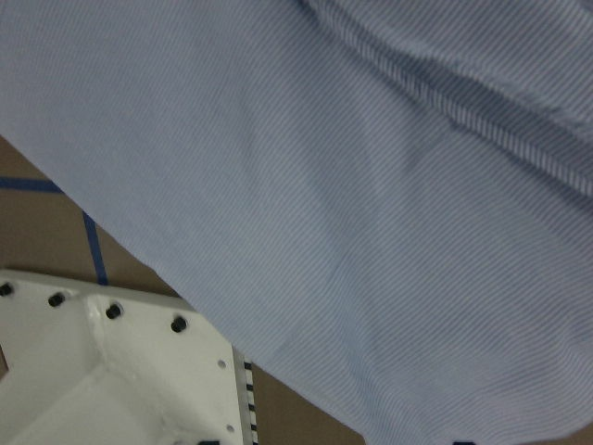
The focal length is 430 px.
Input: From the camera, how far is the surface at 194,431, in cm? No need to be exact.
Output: 38
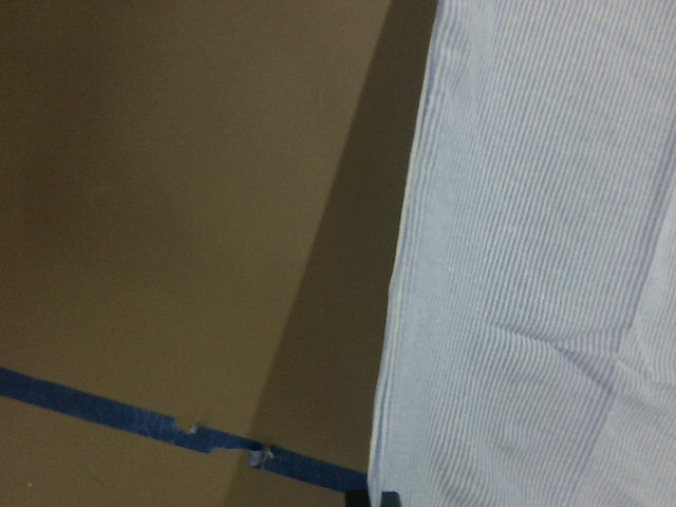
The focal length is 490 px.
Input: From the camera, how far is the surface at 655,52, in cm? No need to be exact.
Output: 21
